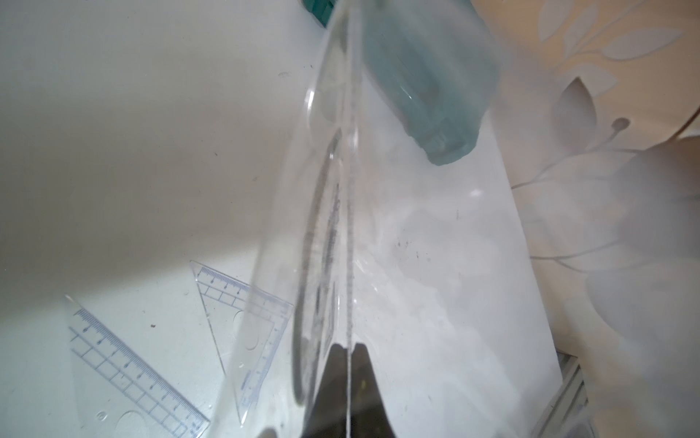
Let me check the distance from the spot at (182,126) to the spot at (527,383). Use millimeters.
521mm
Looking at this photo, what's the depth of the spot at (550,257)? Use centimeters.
46.6cm
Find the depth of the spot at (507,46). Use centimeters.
45.3cm
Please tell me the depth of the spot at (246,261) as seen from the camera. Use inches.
7.5in
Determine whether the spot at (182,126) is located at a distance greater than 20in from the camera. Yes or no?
no
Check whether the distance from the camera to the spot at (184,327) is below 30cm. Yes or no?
yes
